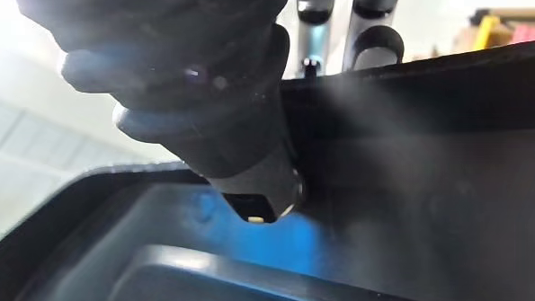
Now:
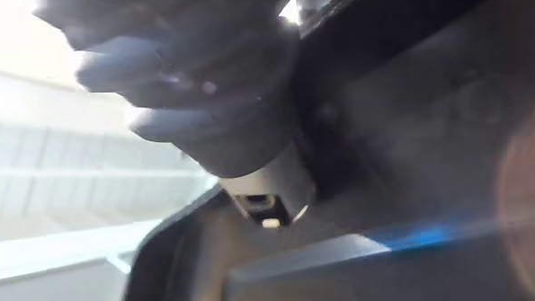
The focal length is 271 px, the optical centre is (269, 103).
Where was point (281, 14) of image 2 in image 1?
moved
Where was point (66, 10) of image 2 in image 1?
on the gripper
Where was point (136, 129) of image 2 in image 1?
on the gripper
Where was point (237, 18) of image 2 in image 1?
on the gripper
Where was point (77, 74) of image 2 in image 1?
on the gripper
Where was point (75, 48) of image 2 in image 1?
on the gripper
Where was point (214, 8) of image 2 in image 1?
on the gripper
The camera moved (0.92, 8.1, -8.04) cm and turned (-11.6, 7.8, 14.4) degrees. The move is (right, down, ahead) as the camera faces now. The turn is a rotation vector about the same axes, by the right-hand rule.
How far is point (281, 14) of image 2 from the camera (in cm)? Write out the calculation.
In image 1: it moved, so can't triangulate
Depth ≈ 7.5 cm
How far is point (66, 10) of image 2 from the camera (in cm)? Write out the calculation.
In image 1: it moves with the camera, so can't triangulate
Depth ≈ 5.7 cm
